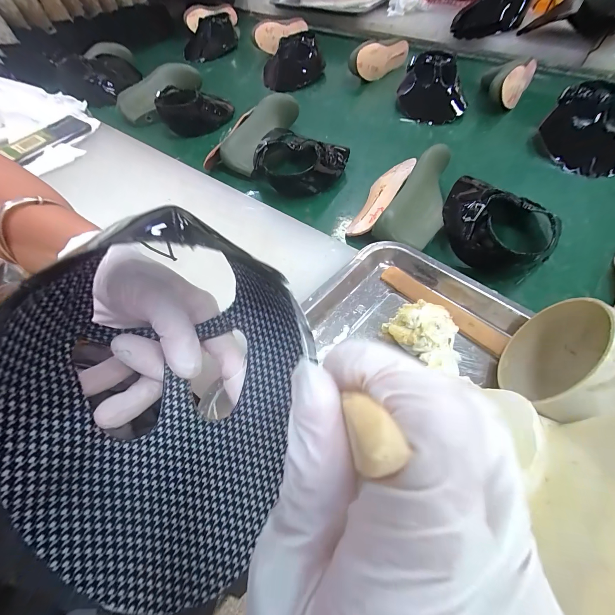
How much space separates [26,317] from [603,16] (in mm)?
1003

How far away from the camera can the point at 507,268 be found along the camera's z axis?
34.2cm

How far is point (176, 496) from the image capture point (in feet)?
0.528

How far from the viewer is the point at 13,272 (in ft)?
1.826

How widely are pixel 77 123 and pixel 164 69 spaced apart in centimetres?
24.9

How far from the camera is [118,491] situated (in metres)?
0.151

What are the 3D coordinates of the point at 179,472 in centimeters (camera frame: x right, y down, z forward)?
(-7.6, 9.8, 16.5)

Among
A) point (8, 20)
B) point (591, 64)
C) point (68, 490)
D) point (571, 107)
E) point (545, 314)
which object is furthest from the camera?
point (8, 20)

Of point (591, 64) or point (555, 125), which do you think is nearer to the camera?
point (555, 125)

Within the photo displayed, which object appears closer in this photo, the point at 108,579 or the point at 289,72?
the point at 108,579

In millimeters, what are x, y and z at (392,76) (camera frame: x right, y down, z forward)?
(218, -593, 719)

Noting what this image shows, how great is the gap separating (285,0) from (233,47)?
342 mm

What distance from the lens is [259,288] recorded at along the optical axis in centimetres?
18.7

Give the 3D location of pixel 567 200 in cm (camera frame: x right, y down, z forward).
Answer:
(40.5, -16.7, 43.5)

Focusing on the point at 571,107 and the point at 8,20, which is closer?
the point at 571,107

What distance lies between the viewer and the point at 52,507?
0.446ft

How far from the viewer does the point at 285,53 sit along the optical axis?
0.783 m

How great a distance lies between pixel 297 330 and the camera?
0.179 metres

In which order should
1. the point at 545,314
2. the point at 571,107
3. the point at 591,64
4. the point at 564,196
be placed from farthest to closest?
the point at 591,64 > the point at 571,107 > the point at 564,196 > the point at 545,314

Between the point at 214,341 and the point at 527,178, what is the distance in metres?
0.564

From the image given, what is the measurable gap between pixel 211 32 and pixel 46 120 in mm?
699

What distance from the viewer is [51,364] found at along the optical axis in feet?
0.467

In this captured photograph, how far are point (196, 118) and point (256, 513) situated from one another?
0.747 metres
